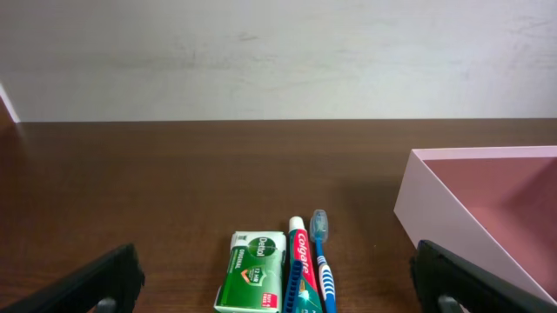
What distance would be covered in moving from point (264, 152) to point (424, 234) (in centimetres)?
28.3

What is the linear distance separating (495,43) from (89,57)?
31.27 inches

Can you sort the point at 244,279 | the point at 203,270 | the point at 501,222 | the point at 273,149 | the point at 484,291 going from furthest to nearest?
the point at 273,149, the point at 501,222, the point at 203,270, the point at 244,279, the point at 484,291

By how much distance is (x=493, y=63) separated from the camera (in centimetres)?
57.4

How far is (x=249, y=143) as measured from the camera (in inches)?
20.74

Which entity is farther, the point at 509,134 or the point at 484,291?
the point at 509,134

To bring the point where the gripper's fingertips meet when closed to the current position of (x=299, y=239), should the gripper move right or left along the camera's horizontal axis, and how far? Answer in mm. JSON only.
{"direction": "right", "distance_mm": 22}

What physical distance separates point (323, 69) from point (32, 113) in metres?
0.613

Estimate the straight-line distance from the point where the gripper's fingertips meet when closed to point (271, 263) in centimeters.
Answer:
17.5

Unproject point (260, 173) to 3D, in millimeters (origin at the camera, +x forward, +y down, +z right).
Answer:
(441, 25, -29)

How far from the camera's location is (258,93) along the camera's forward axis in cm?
58.7

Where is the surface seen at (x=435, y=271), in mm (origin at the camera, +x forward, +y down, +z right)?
(82, 33, 46)

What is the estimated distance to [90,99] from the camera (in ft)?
1.895

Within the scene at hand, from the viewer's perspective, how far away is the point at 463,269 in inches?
2.81

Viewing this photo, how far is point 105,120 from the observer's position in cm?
60.2

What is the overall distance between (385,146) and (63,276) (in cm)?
49.4

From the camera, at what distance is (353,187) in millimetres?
411

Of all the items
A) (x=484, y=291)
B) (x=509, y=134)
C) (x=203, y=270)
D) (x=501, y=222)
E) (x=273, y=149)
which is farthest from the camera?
(x=509, y=134)

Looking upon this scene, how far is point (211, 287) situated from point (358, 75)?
480mm

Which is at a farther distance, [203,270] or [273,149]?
[273,149]

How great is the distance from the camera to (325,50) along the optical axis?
0.550 m

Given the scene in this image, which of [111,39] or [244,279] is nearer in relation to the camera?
[244,279]

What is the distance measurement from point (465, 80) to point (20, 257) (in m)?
0.775

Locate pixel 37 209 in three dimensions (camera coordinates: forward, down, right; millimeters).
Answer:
(365, 68, -315)

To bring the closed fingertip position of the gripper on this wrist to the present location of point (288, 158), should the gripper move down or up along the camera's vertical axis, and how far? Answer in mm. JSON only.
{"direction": "up", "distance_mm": 31}

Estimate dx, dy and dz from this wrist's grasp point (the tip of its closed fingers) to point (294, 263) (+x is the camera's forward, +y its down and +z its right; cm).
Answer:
(16.7, 6.5, 1.5)

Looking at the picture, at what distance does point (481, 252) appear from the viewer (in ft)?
0.686
